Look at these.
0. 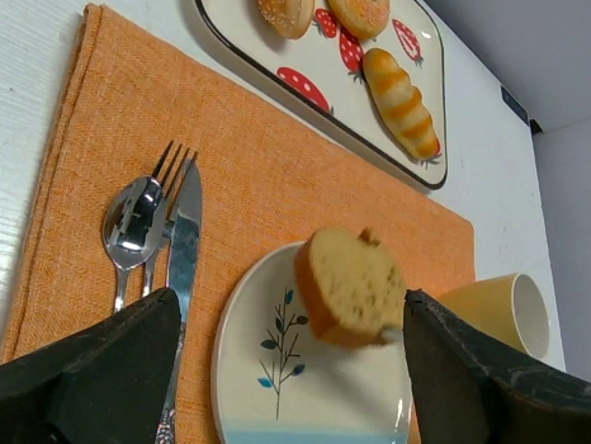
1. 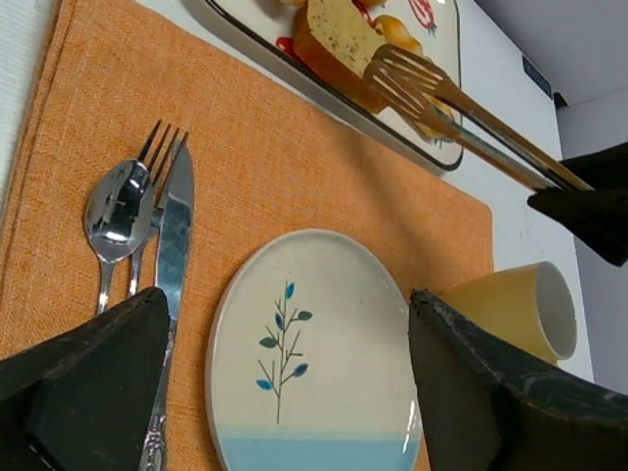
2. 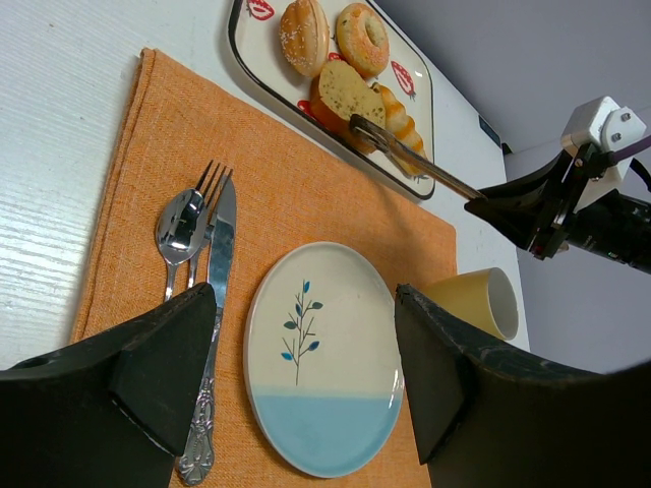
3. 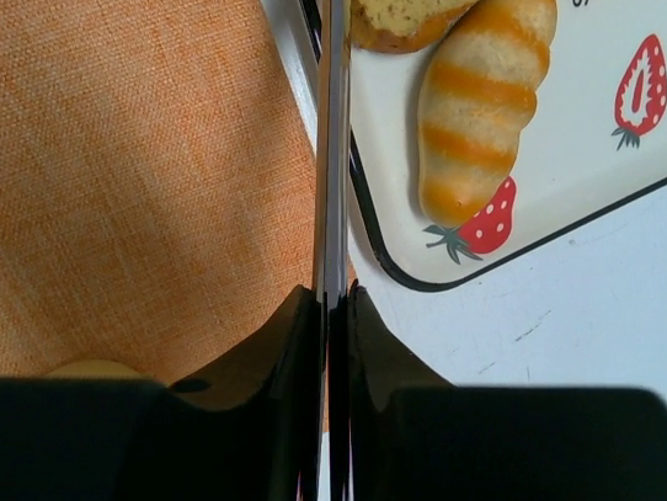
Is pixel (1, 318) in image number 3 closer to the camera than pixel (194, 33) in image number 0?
yep
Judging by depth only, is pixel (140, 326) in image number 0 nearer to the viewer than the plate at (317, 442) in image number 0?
yep
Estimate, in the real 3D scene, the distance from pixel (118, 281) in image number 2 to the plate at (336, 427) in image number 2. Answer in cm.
22.4 cm
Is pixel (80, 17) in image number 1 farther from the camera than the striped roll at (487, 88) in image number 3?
yep
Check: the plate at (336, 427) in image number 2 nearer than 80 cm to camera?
yep
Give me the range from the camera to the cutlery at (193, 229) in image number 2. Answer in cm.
28.4 cm
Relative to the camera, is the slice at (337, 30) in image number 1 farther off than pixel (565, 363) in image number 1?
nope
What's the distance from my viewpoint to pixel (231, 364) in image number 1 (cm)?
31.7 cm
